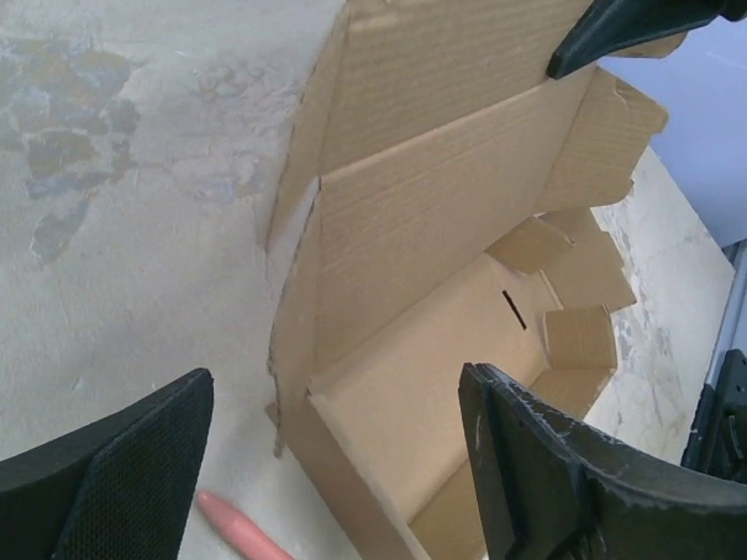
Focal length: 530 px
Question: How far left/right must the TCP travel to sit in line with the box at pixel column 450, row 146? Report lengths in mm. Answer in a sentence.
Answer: The left/right displacement of the box at pixel column 450, row 146 relative to the tool tip is 34 mm to the right.

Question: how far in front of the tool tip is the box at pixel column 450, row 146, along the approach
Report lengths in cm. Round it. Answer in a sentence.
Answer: Ignoring sideways offset, the box at pixel column 450, row 146 is ahead of the fingertips along the approach axis by 7 cm.

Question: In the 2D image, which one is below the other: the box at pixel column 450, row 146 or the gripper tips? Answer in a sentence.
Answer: The gripper tips appear below the box at pixel column 450, row 146 in the 2D image.

